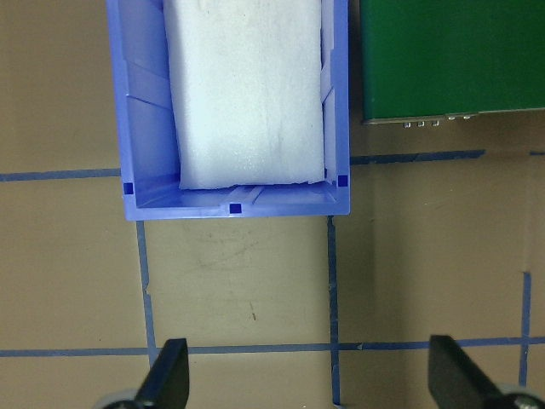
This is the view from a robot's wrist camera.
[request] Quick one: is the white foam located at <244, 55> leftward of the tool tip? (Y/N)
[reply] Y
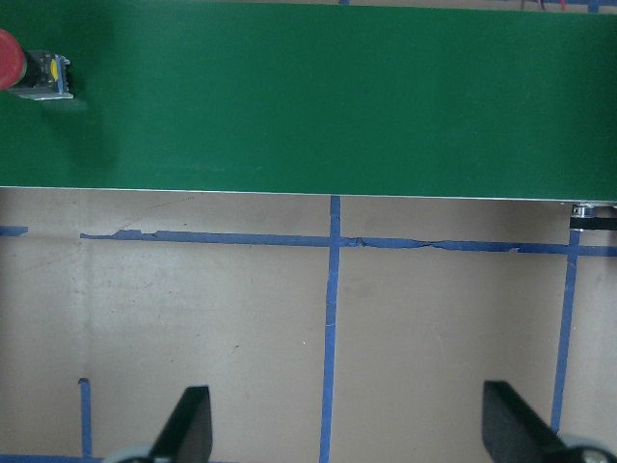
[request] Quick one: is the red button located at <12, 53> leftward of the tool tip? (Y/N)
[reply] Y
